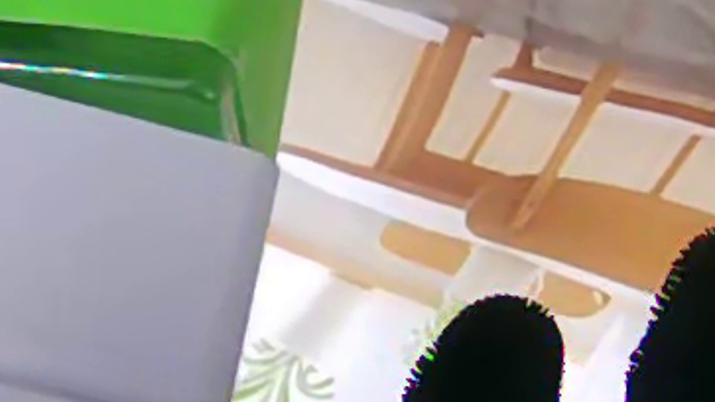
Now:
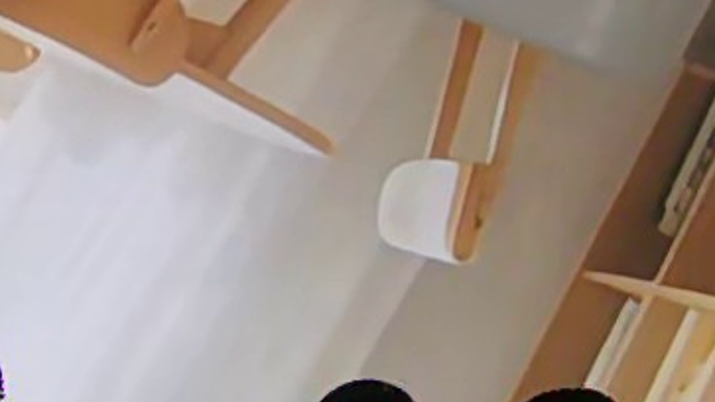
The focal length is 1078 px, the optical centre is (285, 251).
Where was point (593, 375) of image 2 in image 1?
out of view
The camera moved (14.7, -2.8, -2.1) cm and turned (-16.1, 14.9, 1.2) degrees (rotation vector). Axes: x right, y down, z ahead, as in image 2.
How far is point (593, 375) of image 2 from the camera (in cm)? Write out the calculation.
Same point in image 1: out of view, so can't triangulate
Depth by eye ≈ 46.7 cm
